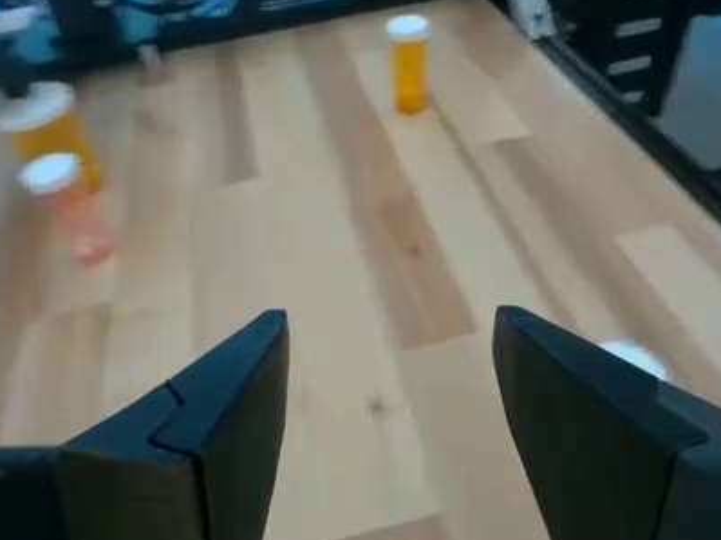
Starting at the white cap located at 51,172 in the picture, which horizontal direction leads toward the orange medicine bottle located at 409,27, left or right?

Right

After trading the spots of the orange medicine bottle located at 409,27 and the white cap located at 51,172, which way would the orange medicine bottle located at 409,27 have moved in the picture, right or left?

Left

